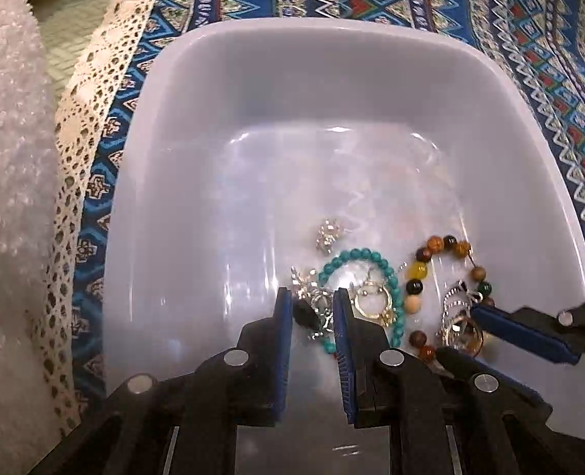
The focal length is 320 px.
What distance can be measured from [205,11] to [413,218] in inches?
9.29

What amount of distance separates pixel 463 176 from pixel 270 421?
188 mm

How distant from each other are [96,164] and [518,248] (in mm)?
233

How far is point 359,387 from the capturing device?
0.07 m

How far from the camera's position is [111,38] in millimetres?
164

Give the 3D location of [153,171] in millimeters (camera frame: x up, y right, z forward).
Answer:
(25, -55, 113)

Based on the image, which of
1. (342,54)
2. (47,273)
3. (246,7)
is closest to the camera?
(47,273)

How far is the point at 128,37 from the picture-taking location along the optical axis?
0.17 m

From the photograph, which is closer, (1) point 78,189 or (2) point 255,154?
(1) point 78,189

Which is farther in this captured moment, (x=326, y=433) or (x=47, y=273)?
(x=326, y=433)

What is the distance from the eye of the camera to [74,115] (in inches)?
5.57

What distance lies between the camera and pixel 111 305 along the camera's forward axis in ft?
0.30

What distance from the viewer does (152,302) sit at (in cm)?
10.1

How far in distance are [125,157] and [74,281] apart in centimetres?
6.0

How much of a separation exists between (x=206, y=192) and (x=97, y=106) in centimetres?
8.8

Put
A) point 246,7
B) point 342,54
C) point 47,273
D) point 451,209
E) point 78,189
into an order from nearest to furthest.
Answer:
1. point 47,273
2. point 78,189
3. point 342,54
4. point 451,209
5. point 246,7

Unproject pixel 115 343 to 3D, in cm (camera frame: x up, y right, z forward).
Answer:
(-3.5, -5.8, 8.7)

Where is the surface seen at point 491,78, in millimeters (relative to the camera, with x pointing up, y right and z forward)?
(95, 121, 146)

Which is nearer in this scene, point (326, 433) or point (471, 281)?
point (326, 433)

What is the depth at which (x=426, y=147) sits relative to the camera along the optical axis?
0.20 m

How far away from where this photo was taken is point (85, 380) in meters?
0.10

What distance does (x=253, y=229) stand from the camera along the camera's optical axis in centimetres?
17.5

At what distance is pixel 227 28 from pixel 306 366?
183mm
